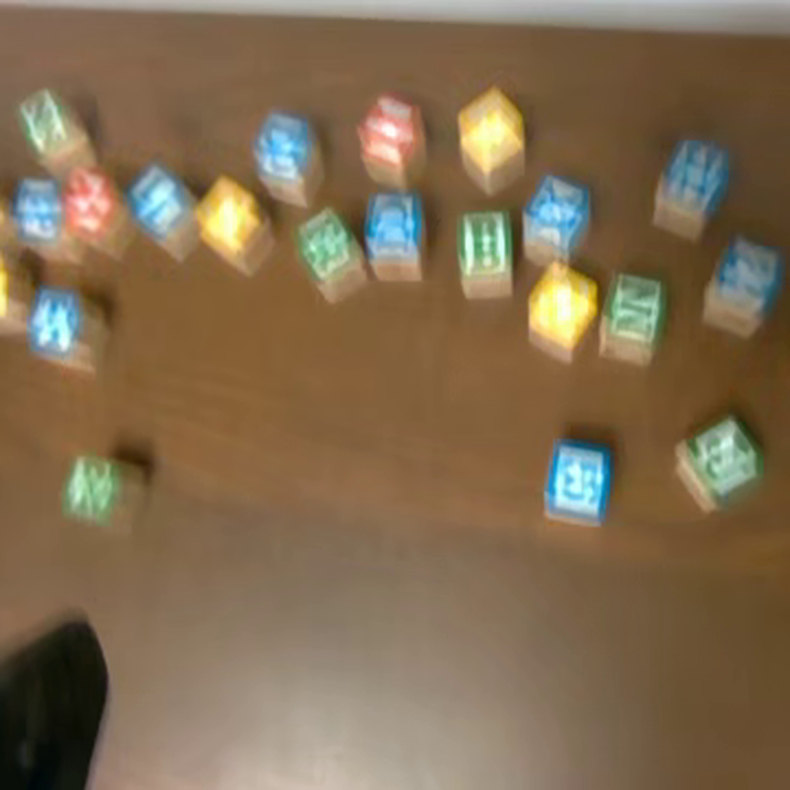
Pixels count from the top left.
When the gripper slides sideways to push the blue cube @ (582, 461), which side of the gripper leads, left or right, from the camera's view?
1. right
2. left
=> 1
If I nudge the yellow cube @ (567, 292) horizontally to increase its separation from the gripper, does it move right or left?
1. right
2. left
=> 1
